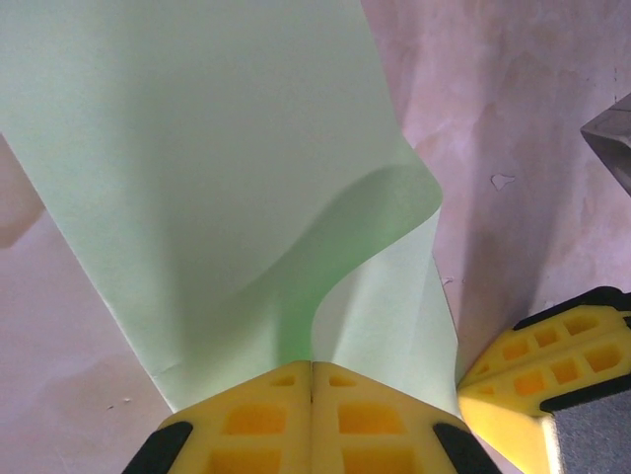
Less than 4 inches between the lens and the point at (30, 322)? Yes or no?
yes
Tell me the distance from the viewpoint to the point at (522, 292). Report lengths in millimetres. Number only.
171
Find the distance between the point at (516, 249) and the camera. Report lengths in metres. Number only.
0.17
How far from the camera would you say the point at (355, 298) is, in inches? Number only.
5
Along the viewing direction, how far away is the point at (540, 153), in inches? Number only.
7
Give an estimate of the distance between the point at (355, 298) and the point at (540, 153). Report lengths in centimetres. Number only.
12
